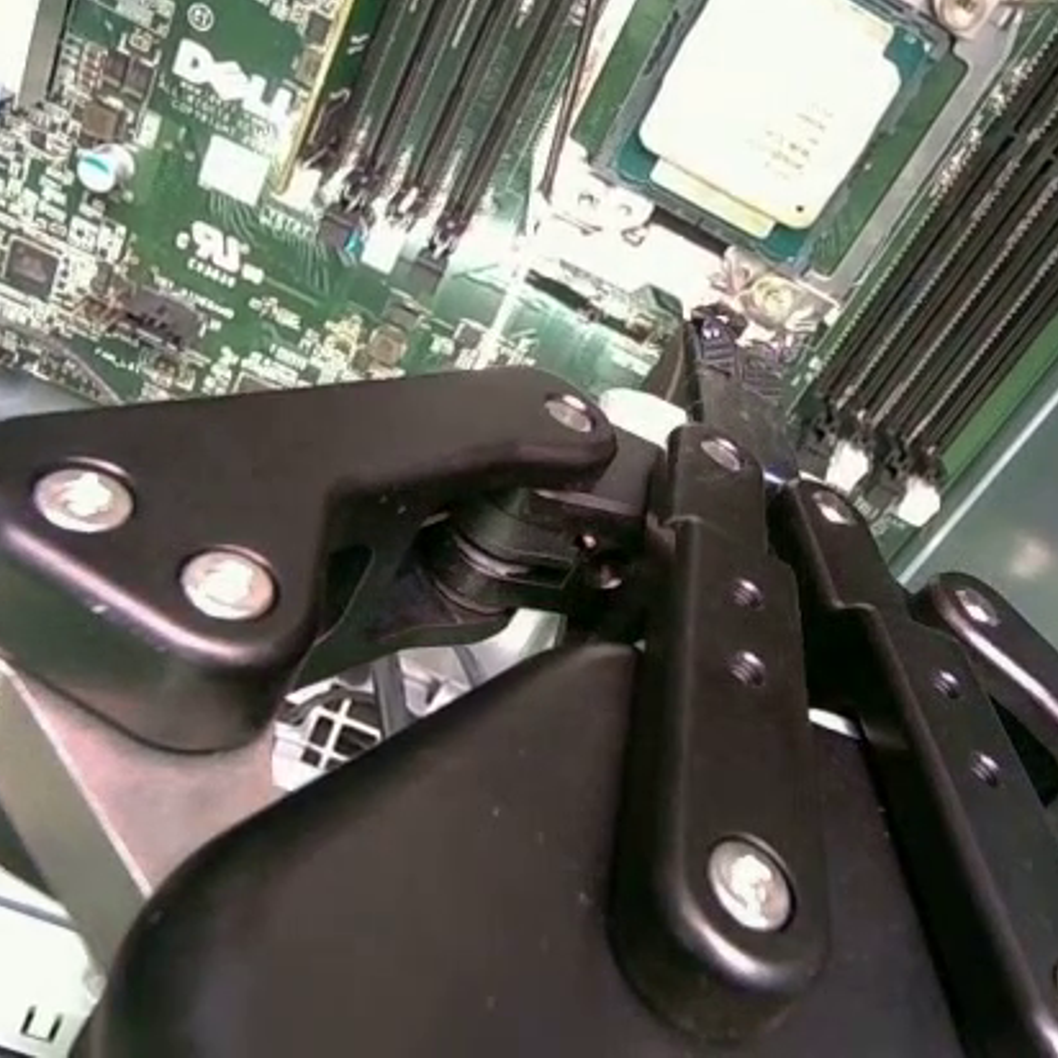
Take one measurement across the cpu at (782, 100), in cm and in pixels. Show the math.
Real span ≈ 4.3 cm
Edges: (683, 42), (864, 148)
Span in pixels = √((864 − 683)² + (148 − 42)²) = 210 px
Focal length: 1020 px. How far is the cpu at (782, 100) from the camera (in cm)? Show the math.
Depth = focal length × real span ÷ span in pixels = 1020 × 4.3 ÷ 210 = 20.9 cm
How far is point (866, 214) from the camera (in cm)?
22.1
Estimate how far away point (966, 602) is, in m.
0.125
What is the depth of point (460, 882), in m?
0.062
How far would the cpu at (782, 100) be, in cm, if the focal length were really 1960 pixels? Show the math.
Depth = focal length × real span ÷ span in pixels = 1960 × 4.3 ÷ 210 = 40.1 cm
